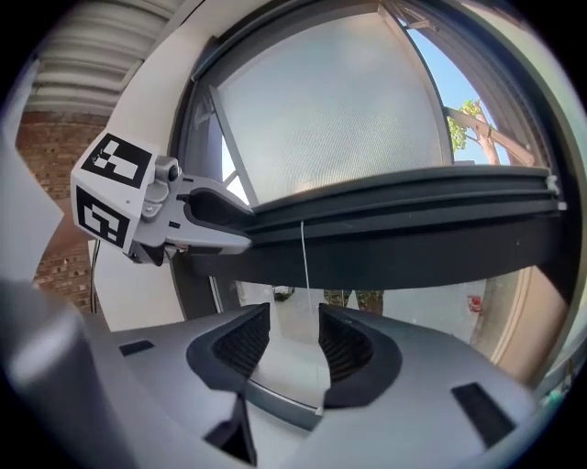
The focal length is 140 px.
From where the picture was taken, the spot at (374, 217) is about one hundred twenty-seven millimetres away.
Along the optical axis, the spot at (251, 174) is offset behind the spot at (328, 325) by five hundred twenty-three millimetres.
The spot at (236, 176) appears at a camera distance of five hundred eighty-two millimetres.
Of the spot at (212, 301) and the spot at (398, 153), the more remote from the camera is the spot at (212, 301).
